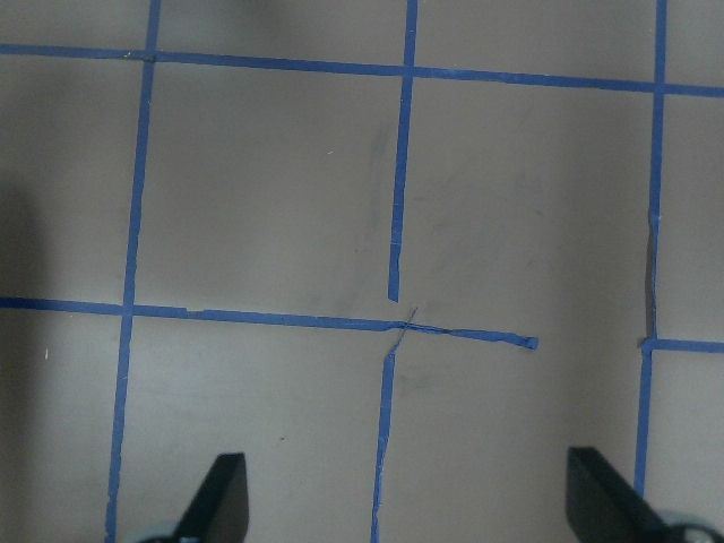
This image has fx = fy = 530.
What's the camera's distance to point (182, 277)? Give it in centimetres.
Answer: From where the picture was taken, point (182, 277) is about 48.6 centimetres away.
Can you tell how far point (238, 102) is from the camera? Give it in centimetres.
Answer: Point (238, 102) appears at a camera distance of 48.9 centimetres.
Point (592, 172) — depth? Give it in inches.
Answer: Seen from the camera, point (592, 172) lies at a depth of 19.3 inches.
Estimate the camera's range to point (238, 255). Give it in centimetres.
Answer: Point (238, 255) lies at roughly 48.7 centimetres from the camera.
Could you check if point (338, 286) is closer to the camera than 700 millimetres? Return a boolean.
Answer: true
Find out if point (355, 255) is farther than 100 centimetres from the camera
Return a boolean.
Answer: false
